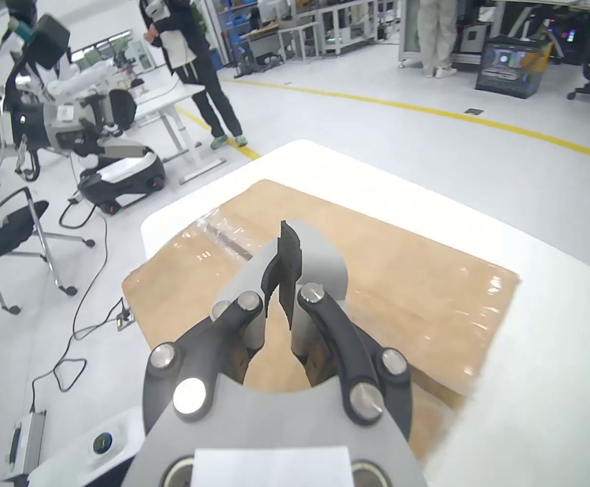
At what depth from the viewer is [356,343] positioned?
0.07 m

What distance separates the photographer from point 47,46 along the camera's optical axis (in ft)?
0.68

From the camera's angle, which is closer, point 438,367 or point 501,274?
point 438,367

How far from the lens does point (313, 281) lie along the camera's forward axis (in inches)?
3.87

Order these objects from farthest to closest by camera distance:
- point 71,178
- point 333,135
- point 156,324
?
point 71,178
point 333,135
point 156,324

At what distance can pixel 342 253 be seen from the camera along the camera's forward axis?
0.23m

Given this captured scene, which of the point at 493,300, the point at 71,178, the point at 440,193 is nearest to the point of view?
the point at 493,300

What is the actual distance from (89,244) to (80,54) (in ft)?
18.04

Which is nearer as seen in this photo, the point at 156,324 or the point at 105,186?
the point at 156,324

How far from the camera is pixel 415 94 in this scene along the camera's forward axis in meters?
2.34

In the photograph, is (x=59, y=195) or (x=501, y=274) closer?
(x=501, y=274)

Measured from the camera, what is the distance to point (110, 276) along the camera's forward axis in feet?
4.56

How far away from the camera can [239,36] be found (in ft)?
13.98

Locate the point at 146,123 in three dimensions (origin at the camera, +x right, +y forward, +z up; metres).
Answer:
(-2.440, 3.582, 1.945)

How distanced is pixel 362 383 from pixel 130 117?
0.48 metres

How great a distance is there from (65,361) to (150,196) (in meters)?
1.37

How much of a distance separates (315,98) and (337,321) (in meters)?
3.31

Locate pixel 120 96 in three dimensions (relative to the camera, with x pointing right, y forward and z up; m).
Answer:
(-0.270, 0.329, 0.227)

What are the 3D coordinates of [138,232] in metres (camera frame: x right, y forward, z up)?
(-1.171, 1.648, 0.075)

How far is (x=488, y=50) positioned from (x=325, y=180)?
2.70 m

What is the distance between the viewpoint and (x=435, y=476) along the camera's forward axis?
0.22 m

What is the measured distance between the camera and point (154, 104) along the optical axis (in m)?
1.64

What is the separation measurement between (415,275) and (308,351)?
5.54 inches
